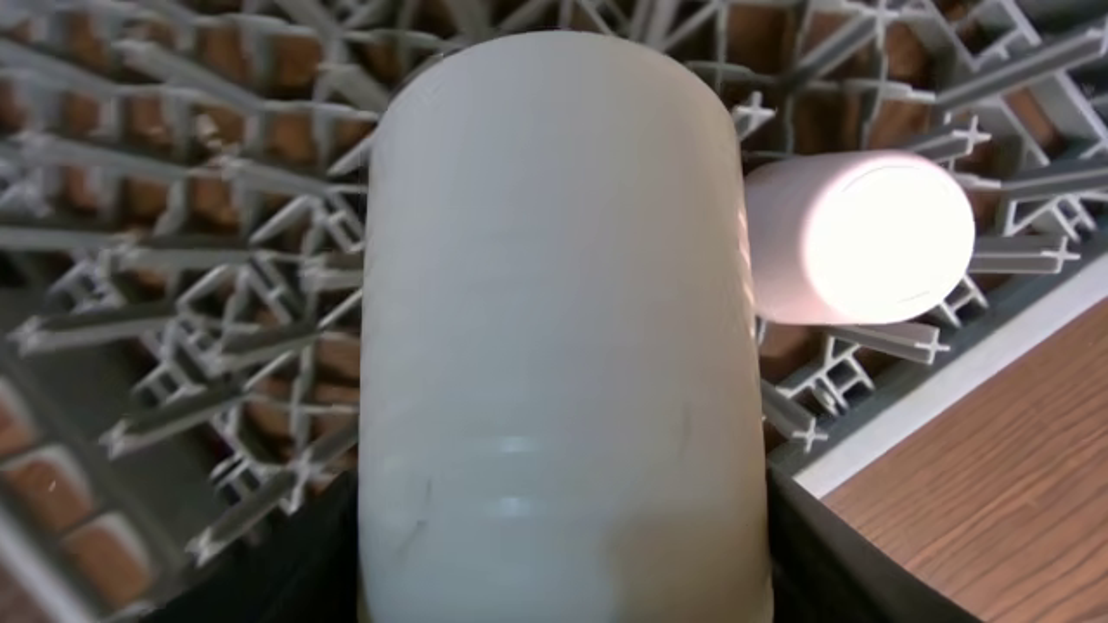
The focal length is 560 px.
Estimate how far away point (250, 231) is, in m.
0.28
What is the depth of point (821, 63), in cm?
24.6
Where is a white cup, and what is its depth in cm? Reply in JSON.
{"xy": [563, 296], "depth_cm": 7.4}
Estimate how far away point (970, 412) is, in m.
0.29
